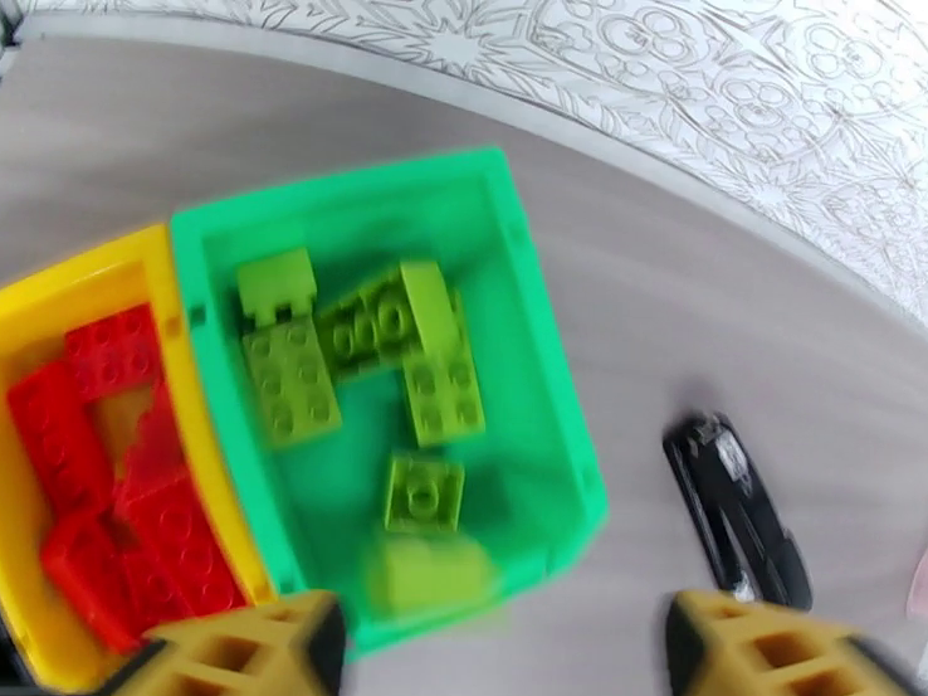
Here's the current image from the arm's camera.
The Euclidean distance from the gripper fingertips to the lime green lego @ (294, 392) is 6 inches.
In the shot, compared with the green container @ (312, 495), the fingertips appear lower.
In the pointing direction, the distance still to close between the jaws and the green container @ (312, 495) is 5 inches.
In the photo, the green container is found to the left of the gripper.
